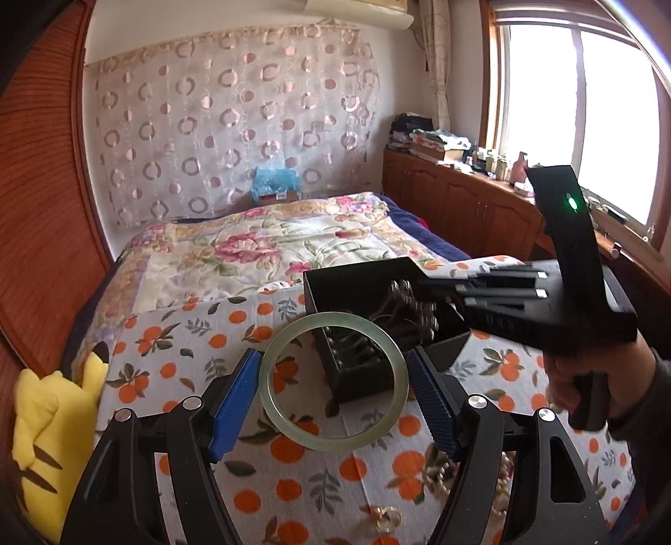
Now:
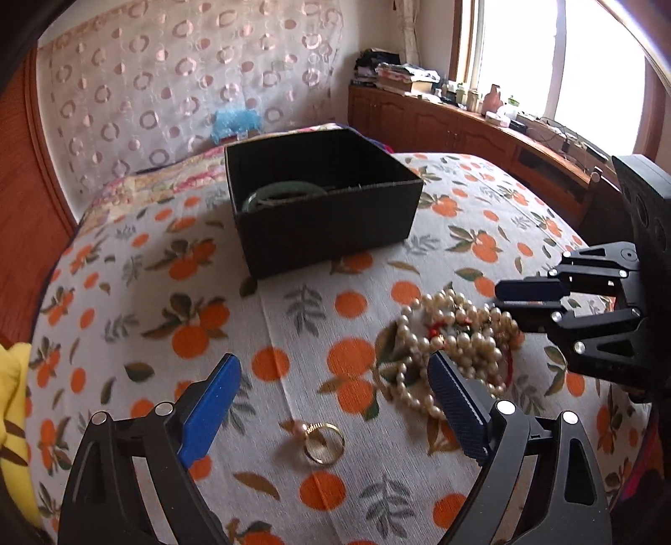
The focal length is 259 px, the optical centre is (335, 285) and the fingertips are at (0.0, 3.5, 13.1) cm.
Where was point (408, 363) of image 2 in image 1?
[445, 467]
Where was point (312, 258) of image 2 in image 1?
[381, 387]
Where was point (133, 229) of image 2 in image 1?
[207, 325]
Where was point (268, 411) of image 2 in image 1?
[351, 500]
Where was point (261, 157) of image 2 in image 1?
[329, 277]
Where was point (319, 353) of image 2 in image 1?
[387, 461]
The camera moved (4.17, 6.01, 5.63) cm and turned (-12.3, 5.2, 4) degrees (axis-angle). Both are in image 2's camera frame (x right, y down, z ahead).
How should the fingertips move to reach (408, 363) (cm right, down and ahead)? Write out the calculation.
In image 1: (445, 467)
Lens distortion: too large to triangulate
Estimated depth ≈ 13.7 cm
Right of the camera ≈ 4.1 cm
Down from the camera ≈ 4.3 cm
From the fingertips = (right, down, depth) − fingertips = (4.1, 4.3, 13.7) − (0.0, 3.5, 13.1) = (4.1, 0.8, 0.6) cm
If I closed now, would that point be between the fingertips? maybe
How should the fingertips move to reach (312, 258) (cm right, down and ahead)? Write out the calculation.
In image 1: (381, 387)
Lens distortion: too large to triangulate
Estimated depth ≈ 17.7 cm
Right of the camera = (x − centre x) × depth / focal length = (312 − 335) × 17.7 / 259 = -1.6 cm
Down from the camera = (y − centre y) × depth / focal length = (258 − 285) × 17.7 / 259 = -1.8 cm
From the fingertips = (right, down, depth) − fingertips = (-1.6, -1.8, 17.7) − (0.0, 3.5, 13.1) = (-1.6, -5.3, 4.6) cm
If I closed now, would that point be between the fingertips? no
